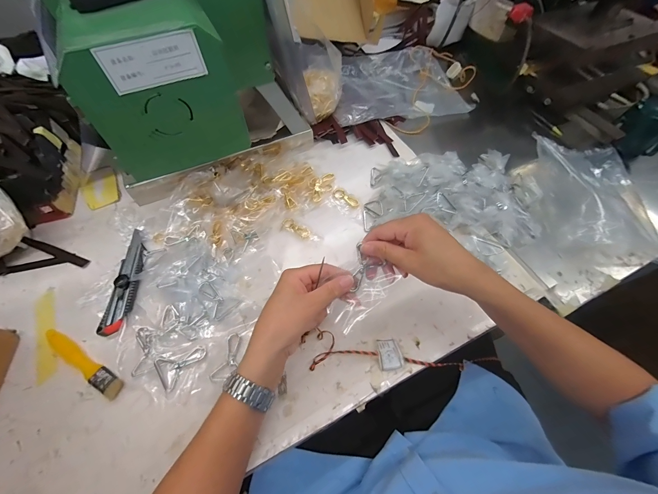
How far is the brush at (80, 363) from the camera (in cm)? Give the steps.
Opposite edges: (46, 331), (119, 393)
Real size across the line of sight: about 12.9 cm
Size in the image = sqrt((119 - 46)^2 + (393 - 331)^2) = 96 px
Focal length: about 280 px
Depth = focal length * real size / size in the image = 280 * 12.9 / 96 = 37.6 cm
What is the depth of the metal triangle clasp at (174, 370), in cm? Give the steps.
Opposite edges: (204, 347), (163, 388)
Real size across the line of sight: about 7.8 cm
Size in the image = sqrt((204 - 163)^2 + (388 - 347)^2) = 58 px
Depth = focal length * real size / size in the image = 280 * 7.8 / 58 = 37.7 cm
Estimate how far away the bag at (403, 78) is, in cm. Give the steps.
Opposite edges: (336, 120), (474, 105)
Real size across the line of sight: about 35.0 cm
Size in the image = sqrt((474 - 336)^2 + (120 - 105)^2) = 139 px
Depth = focal length * real size / size in the image = 280 * 35.0 / 139 = 70.5 cm
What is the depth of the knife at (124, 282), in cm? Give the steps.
Opposite edges: (140, 231), (103, 336)
Real size across the line of sight: about 17.7 cm
Size in the image = sqrt((140 - 103)^2 + (336 - 231)^2) = 111 px
Depth = focal length * real size / size in the image = 280 * 17.7 / 111 = 44.6 cm
